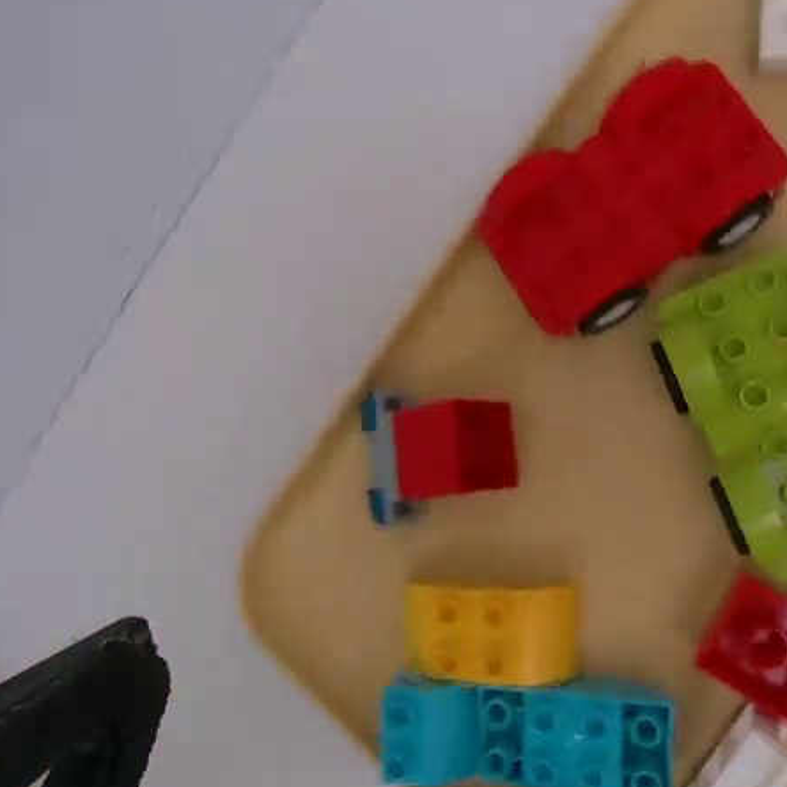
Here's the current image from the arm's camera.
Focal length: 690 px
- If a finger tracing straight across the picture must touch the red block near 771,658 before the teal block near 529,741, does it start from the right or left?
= right
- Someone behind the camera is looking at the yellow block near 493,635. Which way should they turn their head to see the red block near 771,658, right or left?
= right
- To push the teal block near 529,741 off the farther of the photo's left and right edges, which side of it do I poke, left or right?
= right
